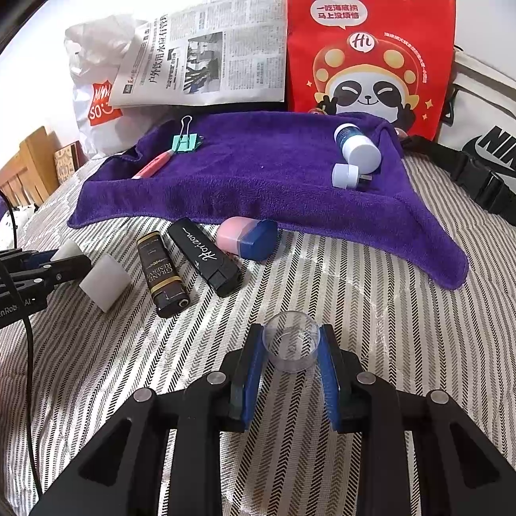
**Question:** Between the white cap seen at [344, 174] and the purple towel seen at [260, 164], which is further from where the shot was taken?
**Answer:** It would be the purple towel.

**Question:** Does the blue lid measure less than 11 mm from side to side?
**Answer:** no

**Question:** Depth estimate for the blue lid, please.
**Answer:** Close to 147 mm.

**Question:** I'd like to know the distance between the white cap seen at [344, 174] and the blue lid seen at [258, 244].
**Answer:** Close to 106 mm.

